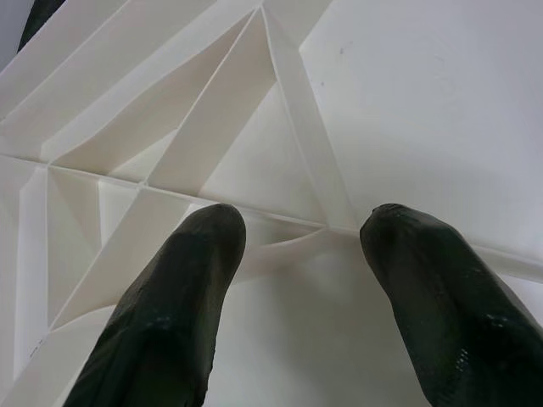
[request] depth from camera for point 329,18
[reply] It's roughly 142 mm from the lens.
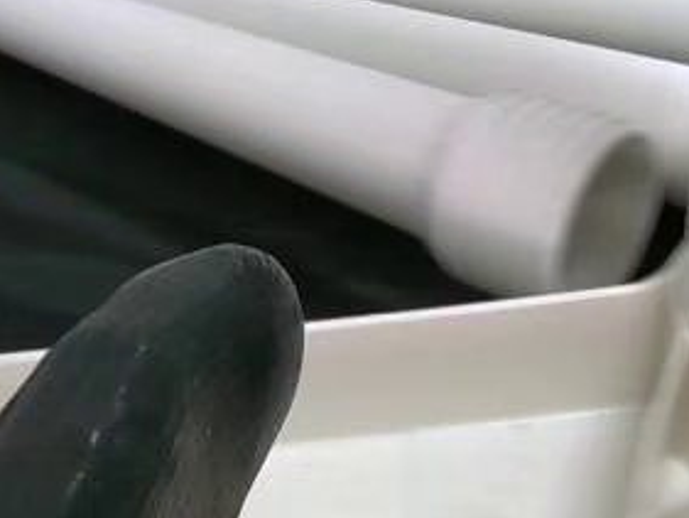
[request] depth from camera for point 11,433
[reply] It's roughly 67 mm from the lens.
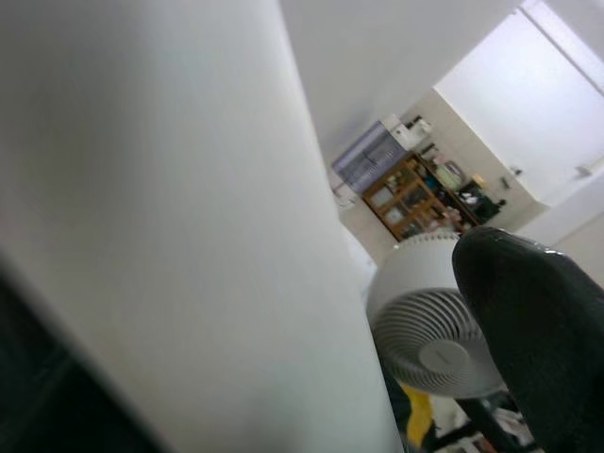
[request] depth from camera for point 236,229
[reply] It's roughly 61 mm from the lens.
